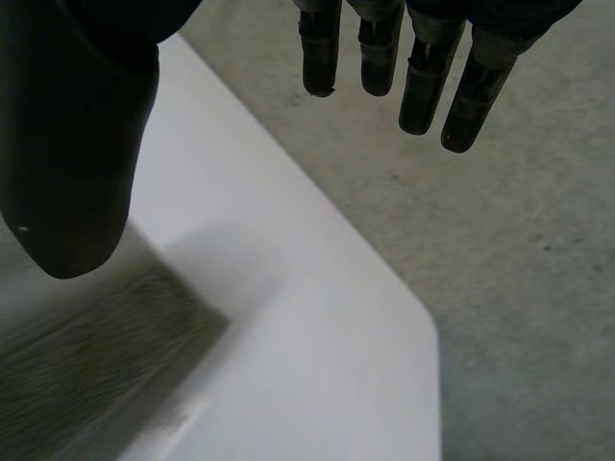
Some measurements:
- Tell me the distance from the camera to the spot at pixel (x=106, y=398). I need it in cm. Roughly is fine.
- 25 cm
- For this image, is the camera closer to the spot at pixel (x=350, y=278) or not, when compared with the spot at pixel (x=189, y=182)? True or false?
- false
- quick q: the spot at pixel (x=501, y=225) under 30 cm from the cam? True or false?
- false
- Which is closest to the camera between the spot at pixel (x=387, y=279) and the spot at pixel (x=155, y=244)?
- the spot at pixel (x=155, y=244)
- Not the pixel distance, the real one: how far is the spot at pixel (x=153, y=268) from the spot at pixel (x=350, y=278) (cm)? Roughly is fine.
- 29 cm
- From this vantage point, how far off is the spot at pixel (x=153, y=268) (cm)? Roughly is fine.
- 33 cm
